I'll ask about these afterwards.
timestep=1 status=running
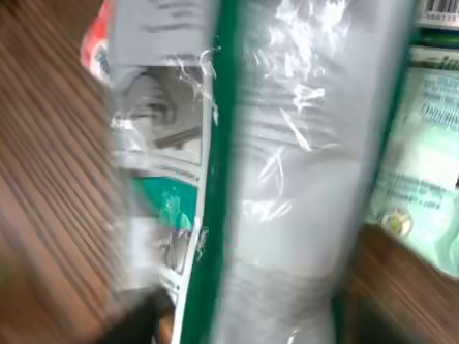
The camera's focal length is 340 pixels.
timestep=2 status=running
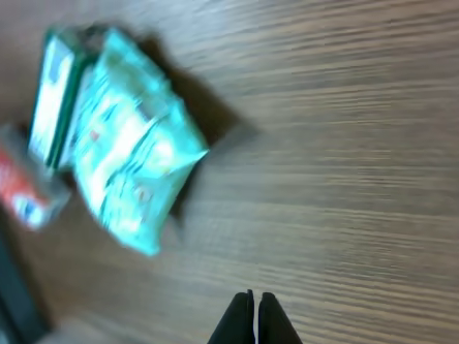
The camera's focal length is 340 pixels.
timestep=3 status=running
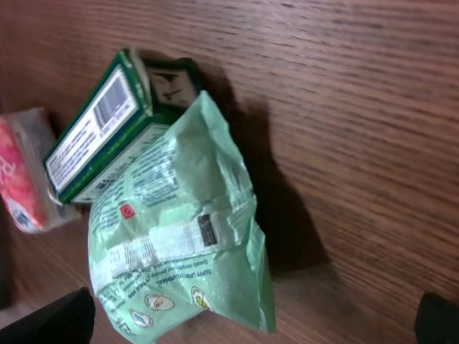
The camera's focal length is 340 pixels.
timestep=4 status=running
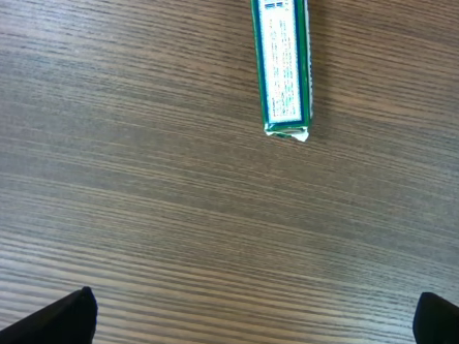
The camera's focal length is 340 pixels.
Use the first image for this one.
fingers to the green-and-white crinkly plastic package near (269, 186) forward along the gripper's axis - 0.040 metres
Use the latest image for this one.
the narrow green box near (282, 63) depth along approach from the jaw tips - 0.113 metres
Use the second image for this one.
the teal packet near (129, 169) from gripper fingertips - 0.127 metres
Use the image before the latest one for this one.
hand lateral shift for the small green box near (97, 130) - 0.063 metres to the left
